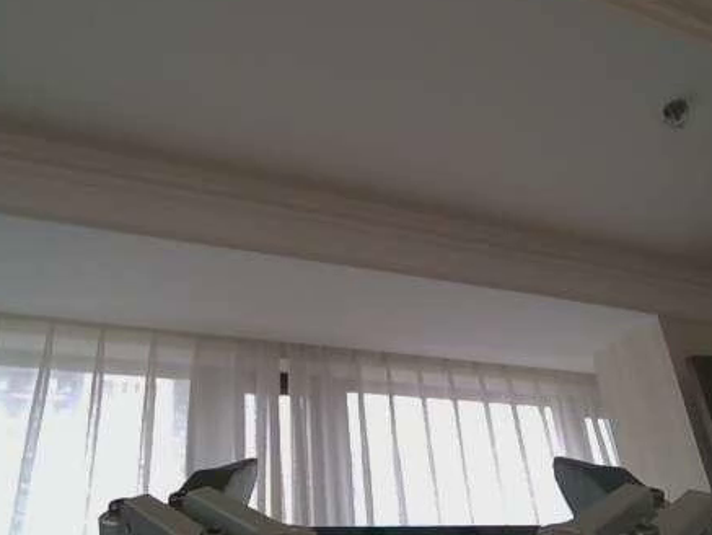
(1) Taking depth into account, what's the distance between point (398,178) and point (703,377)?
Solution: 1.35 meters.
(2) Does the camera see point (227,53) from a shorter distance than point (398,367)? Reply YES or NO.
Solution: YES.
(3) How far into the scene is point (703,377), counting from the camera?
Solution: 2.31 meters.
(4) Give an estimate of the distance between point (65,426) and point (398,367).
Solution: 1.46 meters.
